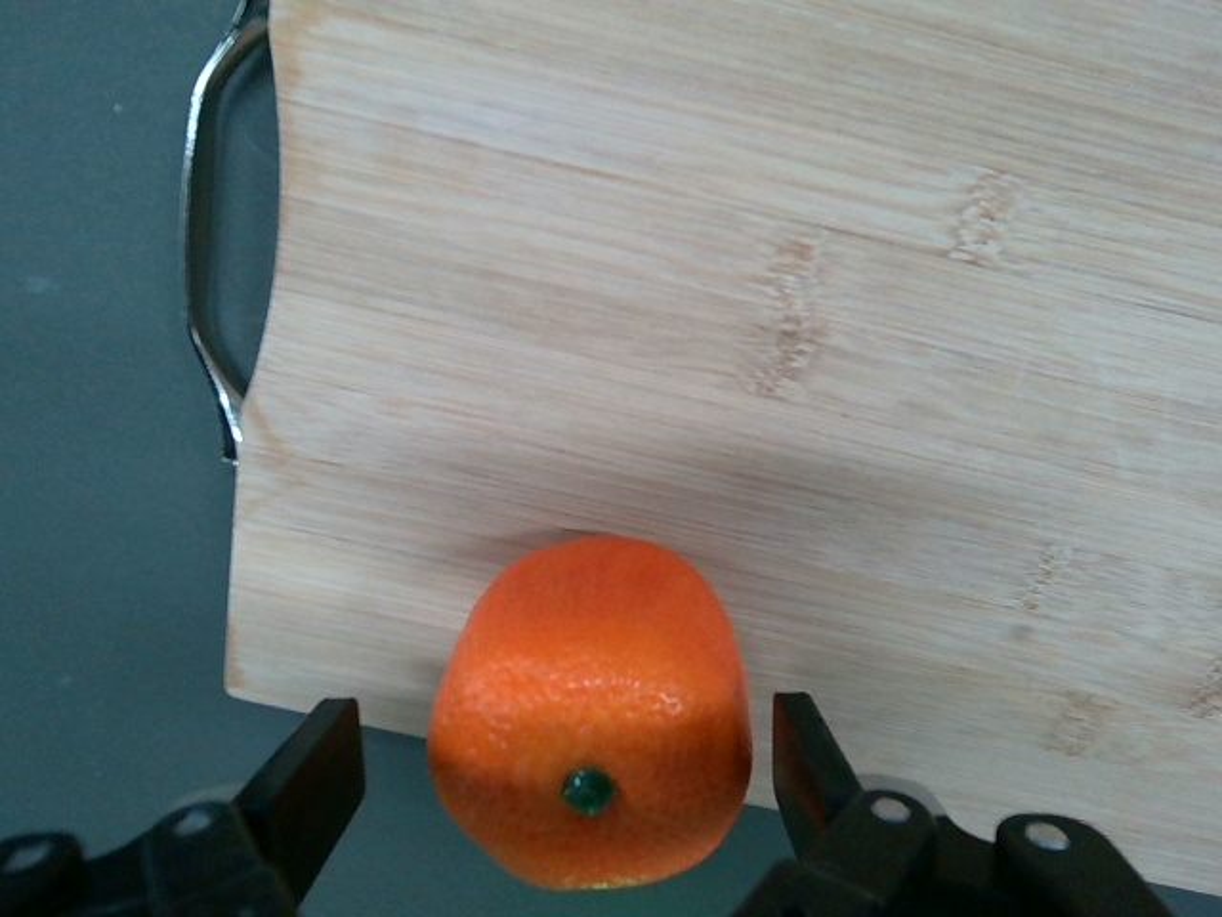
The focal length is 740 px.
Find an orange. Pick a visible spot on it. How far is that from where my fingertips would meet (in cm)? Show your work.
Where the fingertips would meet: at (570, 746), depth ~ 16.4 cm
Orange: at (590, 707), depth ~ 13.2 cm
Forward = object depth - fingertip depth = 13.2 - 16.4 = -3.2 cm
Right of the fingertips ~ 0.6 cm
Down from the fingertips ~ -1.9 cm
Straight-line distance = sqrt(forward**2 + right**2 + down**2) = sqrt((-3.2)**2 + 0.6**2 + (-1.9)**2) = 3.8 cm
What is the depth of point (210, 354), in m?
0.176
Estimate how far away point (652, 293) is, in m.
0.161
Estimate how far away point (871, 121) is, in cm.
15.0
